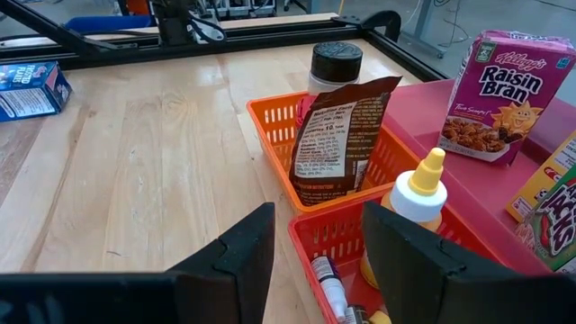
Q1. Is the brown packet located at (337, 139) beyond where the jaws end up after a 2 inches advance along their pointing direction?
A1. yes

Q2. Is the orange bin located at (274, 127) beyond where the jaws end up after a 4.7 inches advance along their pointing direction?
A2. yes

Q3. Is the yellow mustard bottle located at (416, 193) beyond where the jaws end up after a 0.81 inches advance along their pointing direction?
A3. yes

Q4. Is the red bin located at (346, 238) beyond where the jaws end up after a 6 inches advance along their pointing direction?
A4. no

Q5. Is the black can located at (335, 63) beyond where the jaws end up after a 9 inches advance along their pointing direction?
A5. no

Q6. Is the Raisin Bran box located at (495, 94) beyond where the jaws end up after a 4.3 inches advance along their pointing direction?
A6. yes

Q7. Report the horizontal and vertical correction that brings the gripper in line with the red bin located at (346, 238). In inches, please. Number only. Count right and down as positive.
A7. (1.3, 2.8)

Q8. State whether the brown packet located at (337, 139) appears left or right of the gripper.
A8. right

